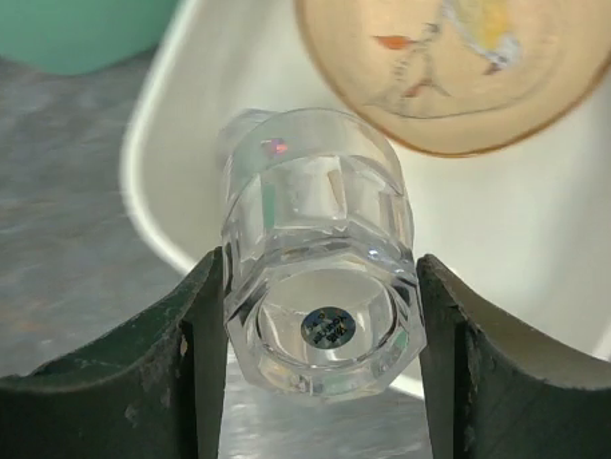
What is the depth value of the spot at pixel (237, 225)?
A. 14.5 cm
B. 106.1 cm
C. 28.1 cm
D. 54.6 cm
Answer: A
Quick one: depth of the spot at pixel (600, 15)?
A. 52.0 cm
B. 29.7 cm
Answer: B
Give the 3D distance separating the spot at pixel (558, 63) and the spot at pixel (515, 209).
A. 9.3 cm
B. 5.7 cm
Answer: A
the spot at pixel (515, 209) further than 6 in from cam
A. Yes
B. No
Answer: A
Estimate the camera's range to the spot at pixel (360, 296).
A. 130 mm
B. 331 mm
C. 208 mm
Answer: A
